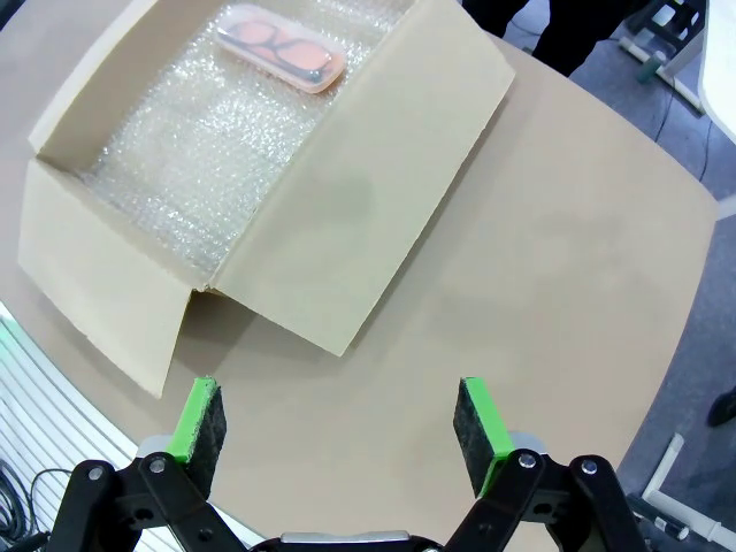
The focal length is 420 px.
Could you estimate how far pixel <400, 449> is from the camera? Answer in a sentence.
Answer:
Measured from the camera, pixel <400, 449> is 0.362 meters away.
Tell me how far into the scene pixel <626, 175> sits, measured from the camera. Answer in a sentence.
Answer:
Along the camera's viewing axis, pixel <626, 175> is 0.389 meters out.
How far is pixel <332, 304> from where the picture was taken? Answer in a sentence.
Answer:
The z-distance from the camera to pixel <332, 304> is 0.334 meters.
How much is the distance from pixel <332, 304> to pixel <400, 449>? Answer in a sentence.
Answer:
The segment joining pixel <332, 304> and pixel <400, 449> has a length of 0.150 meters.
